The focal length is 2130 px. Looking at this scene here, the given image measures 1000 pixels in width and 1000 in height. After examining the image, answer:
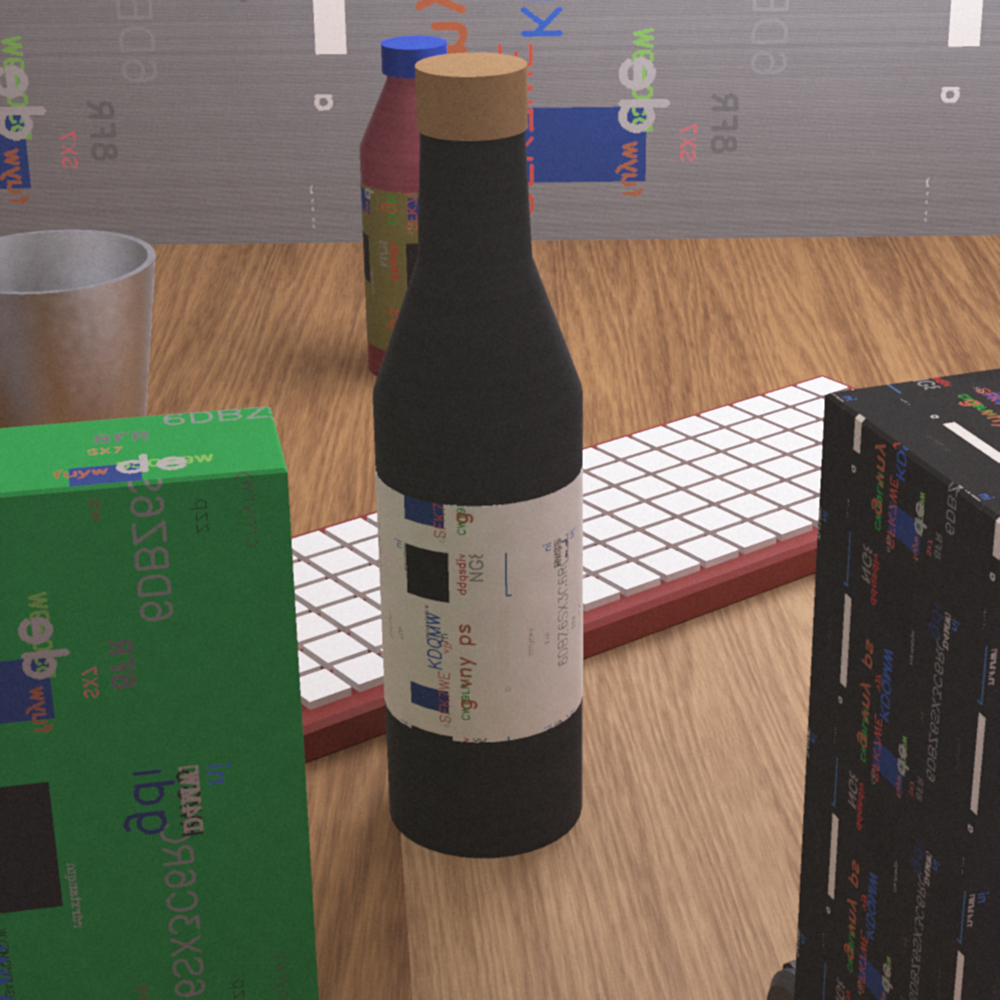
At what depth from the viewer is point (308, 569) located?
78.0cm

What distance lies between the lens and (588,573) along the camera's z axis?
778 mm

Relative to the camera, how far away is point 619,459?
874mm

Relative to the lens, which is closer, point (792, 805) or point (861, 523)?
point (861, 523)

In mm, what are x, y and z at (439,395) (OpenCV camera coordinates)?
(-16, -28, 581)

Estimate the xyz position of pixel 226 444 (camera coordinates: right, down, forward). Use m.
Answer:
(-0.060, -0.012, 0.467)

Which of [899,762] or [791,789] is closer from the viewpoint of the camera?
[899,762]

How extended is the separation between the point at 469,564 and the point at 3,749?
167 mm

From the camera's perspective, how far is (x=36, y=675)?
1.515ft

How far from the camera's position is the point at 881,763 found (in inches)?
16.60

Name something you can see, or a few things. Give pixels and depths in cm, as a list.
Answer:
- cup (74, 329): 83.5 cm

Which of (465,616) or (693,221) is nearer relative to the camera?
(465,616)

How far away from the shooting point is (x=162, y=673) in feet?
1.53

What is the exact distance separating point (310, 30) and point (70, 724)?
760mm

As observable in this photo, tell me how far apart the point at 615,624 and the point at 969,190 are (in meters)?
0.55

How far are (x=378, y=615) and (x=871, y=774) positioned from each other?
0.34m

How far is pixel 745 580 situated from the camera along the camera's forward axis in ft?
2.57

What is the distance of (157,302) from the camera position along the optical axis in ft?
3.67
